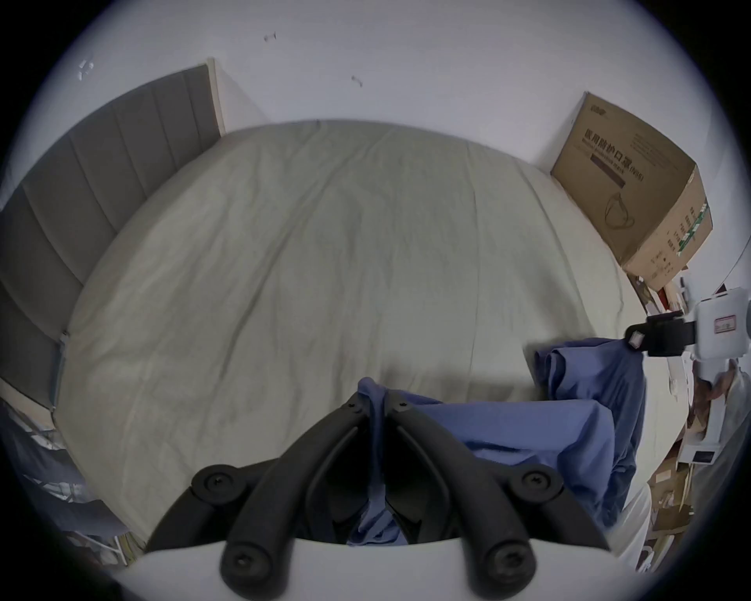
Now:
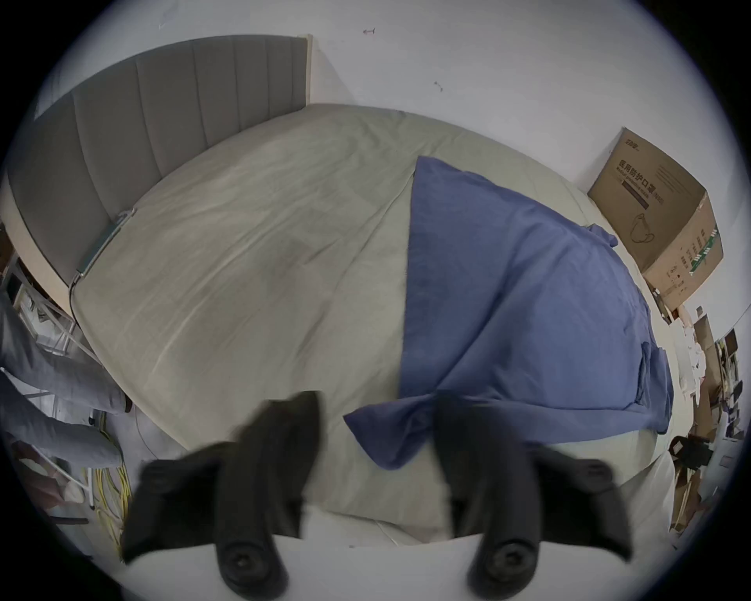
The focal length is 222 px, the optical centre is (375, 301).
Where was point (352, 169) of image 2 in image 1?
[210, 267]
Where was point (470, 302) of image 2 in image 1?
hidden
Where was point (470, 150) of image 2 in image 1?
[386, 163]
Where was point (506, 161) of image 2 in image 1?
[438, 163]
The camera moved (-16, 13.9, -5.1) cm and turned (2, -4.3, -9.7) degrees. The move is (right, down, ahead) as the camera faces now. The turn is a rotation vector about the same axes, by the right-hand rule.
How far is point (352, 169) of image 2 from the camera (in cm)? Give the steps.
In image 1: (210, 267)
Lens distortion: too large to triangulate
Estimated depth: about 31.6 cm
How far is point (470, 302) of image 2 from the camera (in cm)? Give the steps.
In image 1: hidden, so can't triangulate
Estimated depth: about 19.7 cm
